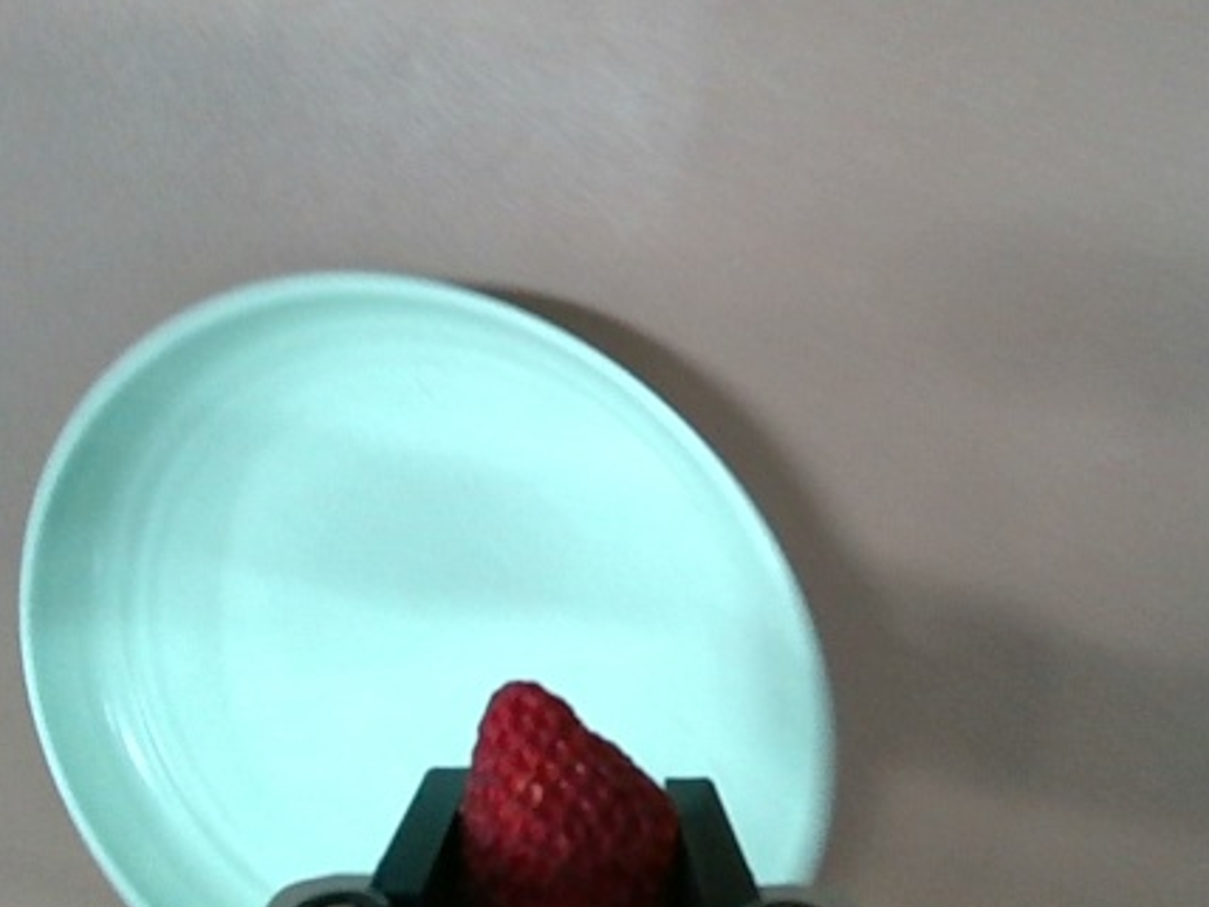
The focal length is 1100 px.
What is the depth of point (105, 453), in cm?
25.8
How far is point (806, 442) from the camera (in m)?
0.238
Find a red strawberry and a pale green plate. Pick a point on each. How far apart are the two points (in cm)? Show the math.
Red strawberry: at (566, 823), depth: about 13.3 cm
Pale green plate: at (346, 504), depth: about 26.2 cm
Offset across the image: about 7.0 cm
Depth offset = 26.2 - 13.3 = 12.9 cm
Distance = sqrt(offset across the image^2 + depth offset^2) = sqrt(7.0^2 + 12.9^2) = 14.7 cm
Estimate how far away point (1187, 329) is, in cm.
21.5
